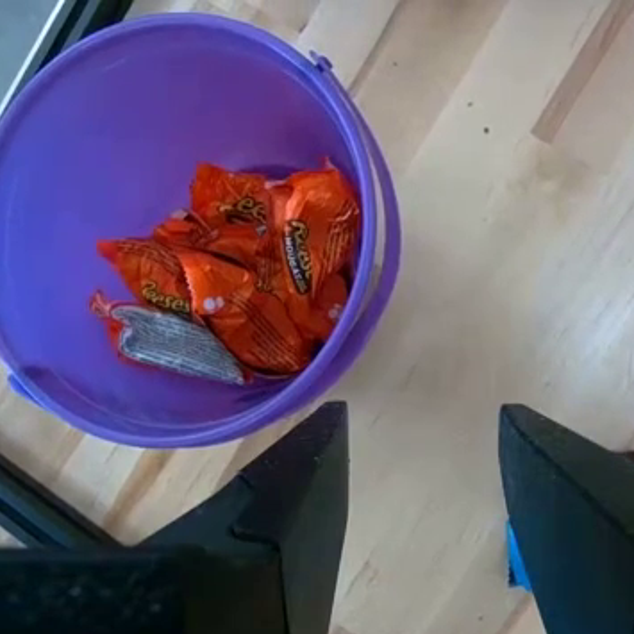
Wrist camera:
The left/right displacement of the orange candy bar @ x=147, y=265 relative to the tool tip is 11 centimeters left.
For a straight-on approach to the purple cup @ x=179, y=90, shift the end effector 9 centimeters left and 7 centimeters up.
In this image, the depth of the purple cup is roughly 23 centimeters.
The camera is separated from the orange candy bar @ x=147, y=265 by 26 centimeters.
